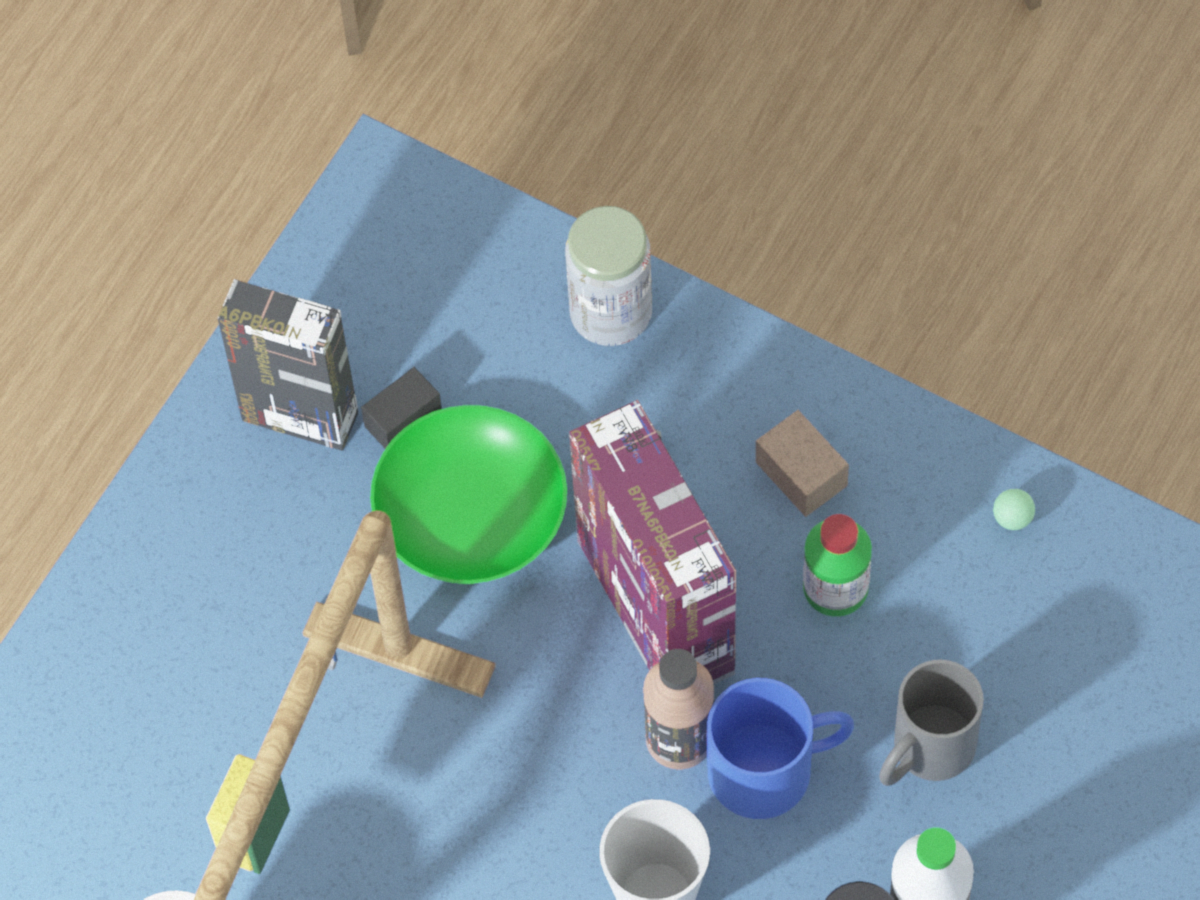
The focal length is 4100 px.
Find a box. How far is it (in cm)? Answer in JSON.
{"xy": [289, 364], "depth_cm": 335.7}
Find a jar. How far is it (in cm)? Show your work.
Location: (609, 276)
Opposite edges: (567, 278), (650, 272)
Size in the image = √((650 - 567)² + (278 - 272)²) = 83 px
Actual size ≈ 7.0 cm
Distance from the camera = focal length × actual size / size in the image = 4100 × 7.0 / 83 = 345.8 cm
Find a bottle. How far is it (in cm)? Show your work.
Location: (837, 566)
Opposite edges: (804, 564), (870, 567)
Size in the image = √((870 - 804)² + (567 - 564)²) = 66 px
Actual size ≈ 5.4 cm
Distance from the camera = focal length × actual size / size in the image = 4100 × 5.4 / 66 = 335.5 cm
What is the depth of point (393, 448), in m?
3.45
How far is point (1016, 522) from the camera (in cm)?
340.8
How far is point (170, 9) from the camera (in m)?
4.38
